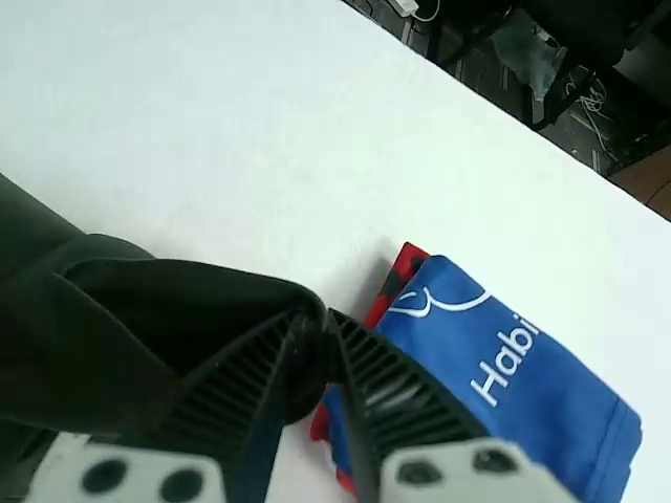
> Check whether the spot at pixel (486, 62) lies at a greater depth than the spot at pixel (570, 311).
yes
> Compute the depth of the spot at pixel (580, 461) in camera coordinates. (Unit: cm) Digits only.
24.8
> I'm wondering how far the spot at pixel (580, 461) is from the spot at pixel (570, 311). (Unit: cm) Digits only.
16.0
